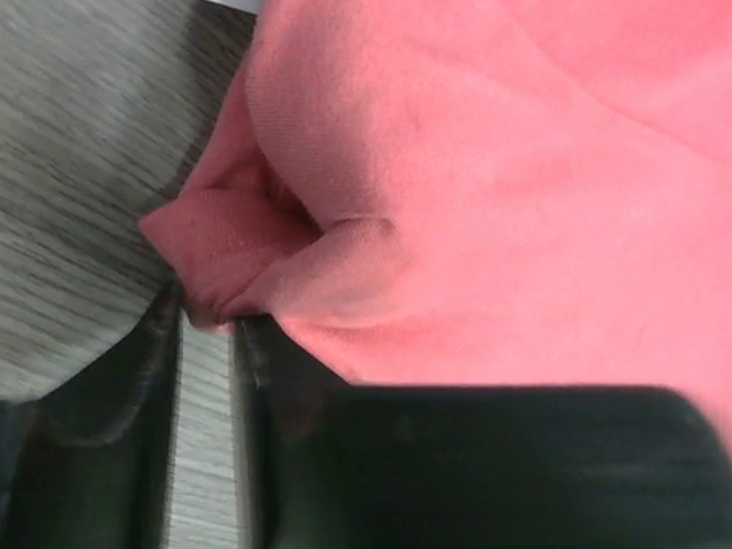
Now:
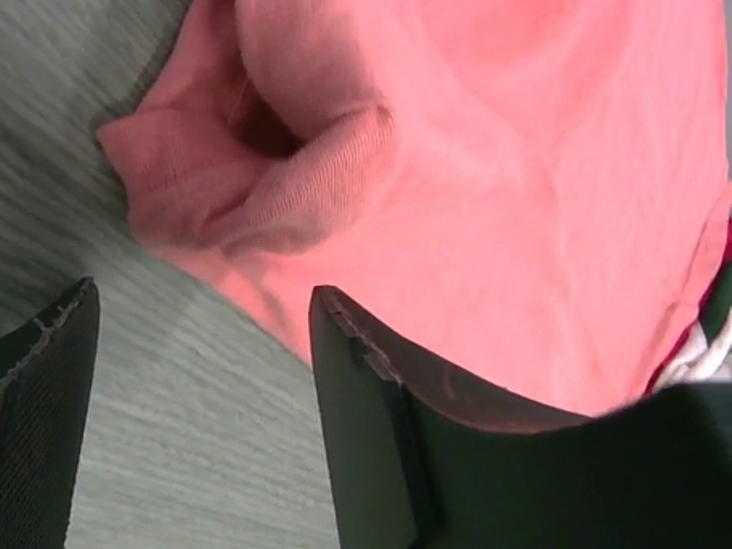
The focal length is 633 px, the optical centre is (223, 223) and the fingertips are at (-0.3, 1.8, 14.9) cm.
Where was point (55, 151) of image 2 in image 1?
[104, 238]
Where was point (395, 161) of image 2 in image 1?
[420, 258]
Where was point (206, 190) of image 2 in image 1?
[227, 276]
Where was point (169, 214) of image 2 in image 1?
[201, 297]
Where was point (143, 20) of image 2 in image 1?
[184, 96]
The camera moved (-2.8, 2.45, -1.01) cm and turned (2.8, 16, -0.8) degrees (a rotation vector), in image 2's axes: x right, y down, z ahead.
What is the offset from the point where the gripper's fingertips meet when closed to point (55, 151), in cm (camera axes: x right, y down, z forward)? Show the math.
Match in image 1: (104, 238)
Lens distortion: small
Without the rotation = (104, 238) rotated by (-2.8, -16, 0.8) degrees = (-96, 269)
Parallax in x = -96 - 55 = -151 px
Pixels from centre = -96 - 223 = -319 px
Depth = (focal length × move right - pixels from centre × move ahead) / parallax = (633 × (-2.8) - (-319) × (-1.01)) / (-151) = (-1772.4 - 322.19) / (-151) = -2094.59 / (-151) = 13.9 cm
Right of the camera = (x - centre x) × depth / focal length = (55 - 223) × 13.9 / 633 = -3.7 cm
Down from the camera = (y - centre y) × depth / focal length = (151 - 223) × 13.9 / 633 = -1.6 cm
From the fingertips = (right, down, depth) - fingertips = (-3.7, -1.6, 13.9) - (-0.3, 1.8, 14.9) = (-3.4, -3.4, -1.0) cm
Would closing now pinch that exact spot? no
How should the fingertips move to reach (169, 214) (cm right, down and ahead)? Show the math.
Match in image 1: (201, 297)
Lens distortion: small
Without the rotation = (201, 297) rotated by (-2.8, -16, 0.8) degrees = (15, 332)
Parallax in x = 15 - 169 = -154 px
Pixels from centre = 15 - 223 = -208 px
Depth = (focal length × move right - pixels from centre × move ahead) / parallax = (633 × (-2.8) - (-208) × (-1.01)) / (-154) = (-1772.4 - 210.08) / (-154) = -1982.48 / (-154) = 12.9 cm
Right of the camera = (x - centre x) × depth / focal length = (169 - 223) × 12.9 / 633 = -1.1 cm
Down from the camera = (y - centre y) × depth / focal length = (214 - 223) × 12.9 / 633 = -0.2 cm
From the fingertips = (right, down, depth) - fingertips = (-1.1, -0.2, 12.9) - (-0.3, 1.8, 14.9) = (-0.8, -2.0, -2.0) cm
Would closing now pinch that exact spot? no
